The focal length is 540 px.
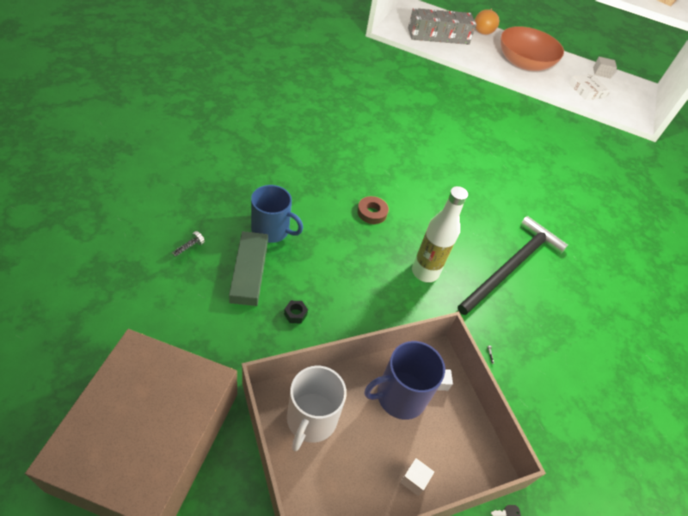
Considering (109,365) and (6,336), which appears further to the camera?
(6,336)

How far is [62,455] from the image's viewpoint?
73.1cm

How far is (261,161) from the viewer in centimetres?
127.2

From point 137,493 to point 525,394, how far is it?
2.192 feet

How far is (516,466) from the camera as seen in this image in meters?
0.888

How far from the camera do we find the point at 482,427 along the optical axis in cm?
93.2

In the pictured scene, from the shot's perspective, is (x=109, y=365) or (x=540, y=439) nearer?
(x=109, y=365)

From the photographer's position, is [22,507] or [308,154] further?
[308,154]

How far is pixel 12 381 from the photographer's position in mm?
872

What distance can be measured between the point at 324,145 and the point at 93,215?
21.82 inches

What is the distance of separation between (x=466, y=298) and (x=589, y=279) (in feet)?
1.035

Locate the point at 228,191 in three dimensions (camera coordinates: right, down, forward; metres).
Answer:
(-0.257, -0.148, 1.197)

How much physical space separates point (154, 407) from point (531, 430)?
63.0cm

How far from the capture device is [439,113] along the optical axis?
1.489 metres

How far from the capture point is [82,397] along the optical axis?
783mm

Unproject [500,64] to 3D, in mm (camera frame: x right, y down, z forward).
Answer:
(484, -598, 1665)

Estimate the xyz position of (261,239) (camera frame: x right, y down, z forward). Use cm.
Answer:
(-16.8, -3.7, 108.9)

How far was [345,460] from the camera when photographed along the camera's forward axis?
2.839 feet

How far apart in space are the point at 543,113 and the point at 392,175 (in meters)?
0.570

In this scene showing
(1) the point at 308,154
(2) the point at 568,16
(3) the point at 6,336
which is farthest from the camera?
(2) the point at 568,16

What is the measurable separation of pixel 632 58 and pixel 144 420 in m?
1.889

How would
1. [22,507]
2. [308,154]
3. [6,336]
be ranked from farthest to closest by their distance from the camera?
[308,154] → [6,336] → [22,507]

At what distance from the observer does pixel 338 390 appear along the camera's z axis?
2.833ft
